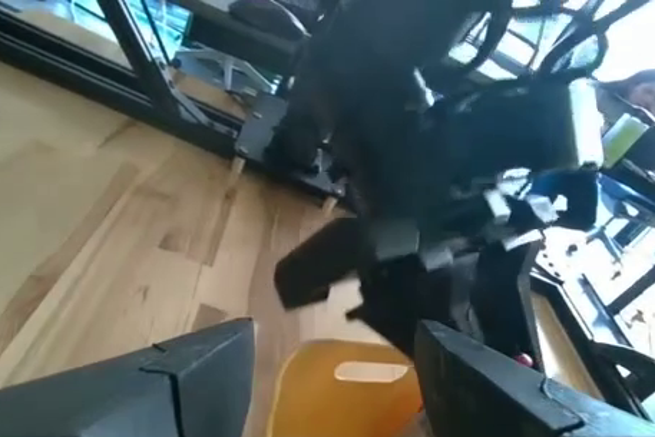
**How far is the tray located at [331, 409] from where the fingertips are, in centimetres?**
About 16.7 cm straight-line.

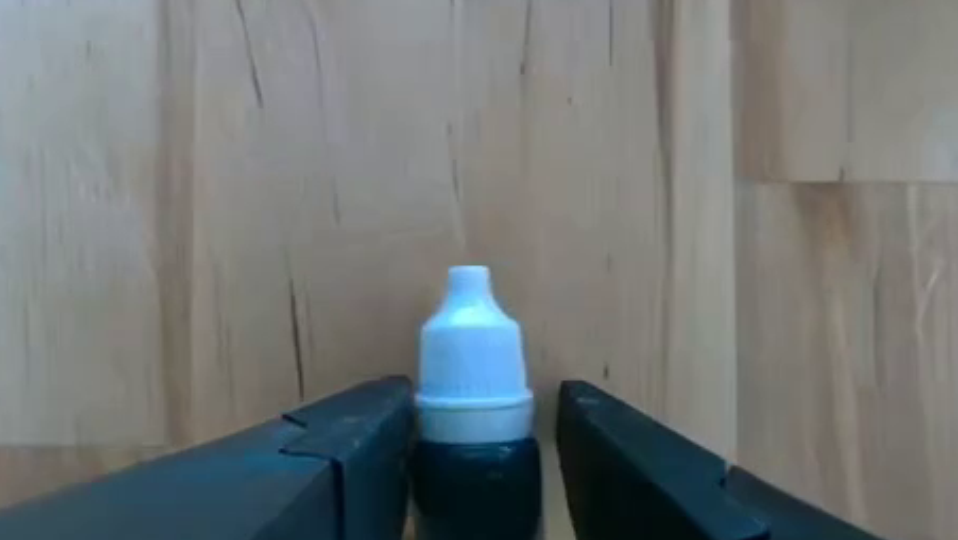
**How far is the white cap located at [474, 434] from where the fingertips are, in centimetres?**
About 2.6 cm straight-line.

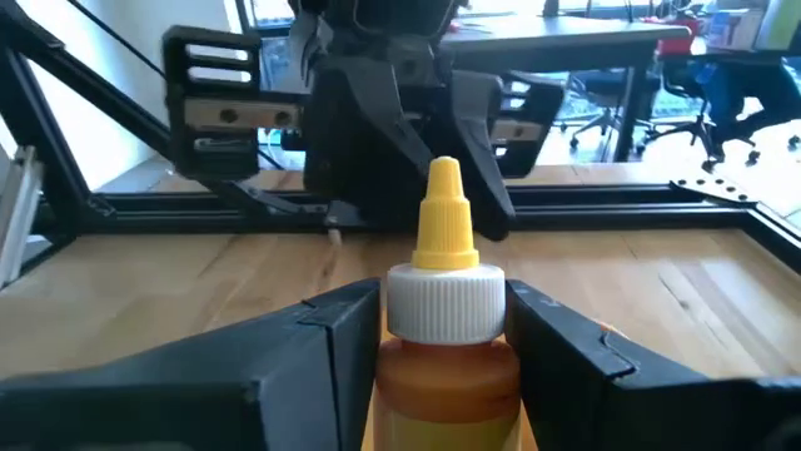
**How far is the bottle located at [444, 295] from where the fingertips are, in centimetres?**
About 2.4 cm straight-line.

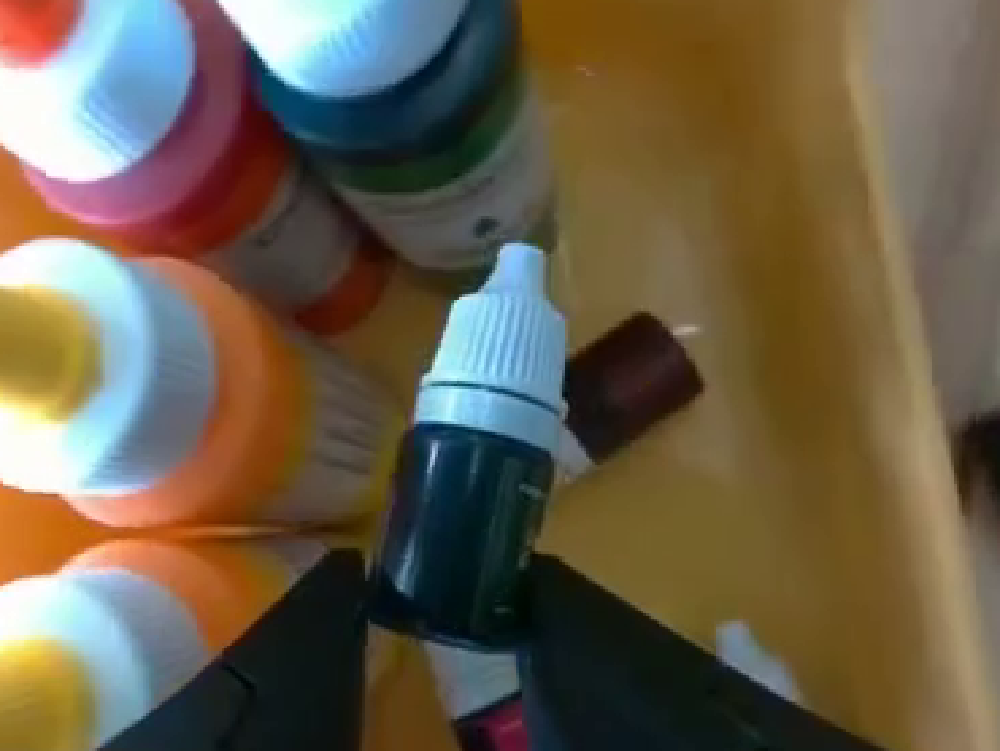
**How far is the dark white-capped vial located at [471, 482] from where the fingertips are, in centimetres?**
About 2.3 cm straight-line.

